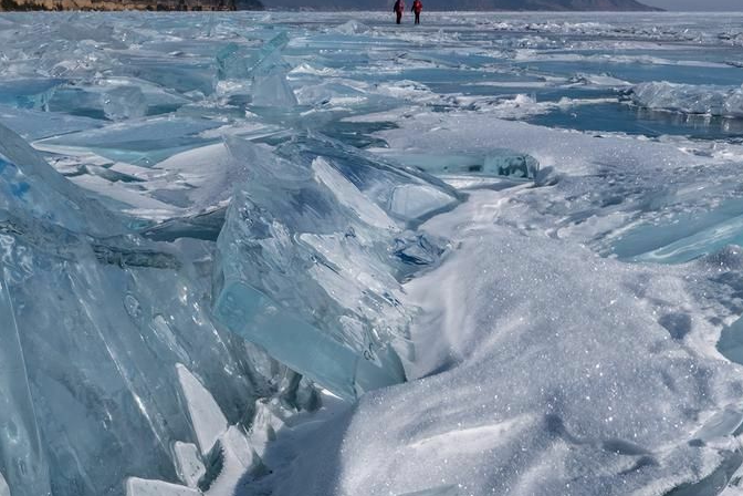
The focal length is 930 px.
<question>What is the depth value of the frosted snow mound at <544, 424>, in meters? Leave out the unit.</question>
<answer>1.38</answer>
<question>What is the depth value of point <515, 432>, in meters? Leave out the unit.</question>
<answer>1.38</answer>
<question>What is the depth value of point <502, 429>, in meters? Leave out the unit.</question>
<answer>1.39</answer>
<question>What is the depth value of point <435, 447>, in meters? Leave out the unit.</question>
<answer>1.37</answer>
